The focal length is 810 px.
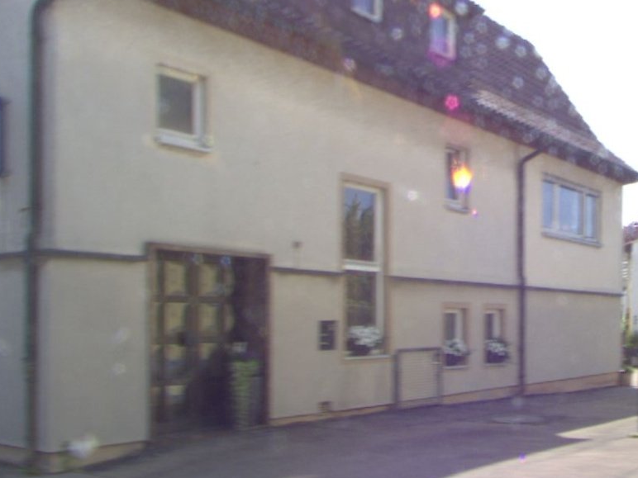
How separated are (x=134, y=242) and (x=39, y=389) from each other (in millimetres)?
1750

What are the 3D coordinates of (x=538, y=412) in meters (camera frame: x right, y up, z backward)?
(3.58, -2.73, -12.86)

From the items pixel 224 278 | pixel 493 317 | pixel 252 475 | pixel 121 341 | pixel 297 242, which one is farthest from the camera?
pixel 493 317

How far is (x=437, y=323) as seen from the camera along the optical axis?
43.3 ft

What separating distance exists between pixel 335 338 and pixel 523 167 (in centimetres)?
618

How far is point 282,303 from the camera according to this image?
10.8 m

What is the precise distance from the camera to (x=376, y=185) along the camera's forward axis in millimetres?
12354

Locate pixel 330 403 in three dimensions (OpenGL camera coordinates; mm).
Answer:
(155, -2193, -11370)

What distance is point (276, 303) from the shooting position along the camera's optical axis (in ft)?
35.1

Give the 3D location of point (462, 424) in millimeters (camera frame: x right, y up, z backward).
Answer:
(1982, -2504, -11117)

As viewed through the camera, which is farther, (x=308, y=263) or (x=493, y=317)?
(x=493, y=317)

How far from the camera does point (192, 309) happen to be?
10266 millimetres

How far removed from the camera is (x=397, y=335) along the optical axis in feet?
40.9

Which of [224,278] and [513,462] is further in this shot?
[224,278]

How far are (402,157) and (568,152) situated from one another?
5101 mm

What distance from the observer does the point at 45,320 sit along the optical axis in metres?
8.71

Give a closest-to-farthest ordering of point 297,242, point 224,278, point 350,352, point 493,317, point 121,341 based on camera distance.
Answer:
point 121,341 < point 297,242 < point 350,352 < point 224,278 < point 493,317

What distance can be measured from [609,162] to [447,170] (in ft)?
18.3

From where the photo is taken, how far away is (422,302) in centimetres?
1295

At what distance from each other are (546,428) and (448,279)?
139 inches

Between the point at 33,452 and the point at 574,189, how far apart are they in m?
12.4

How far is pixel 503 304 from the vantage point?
14.8 metres

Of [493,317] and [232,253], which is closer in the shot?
[232,253]
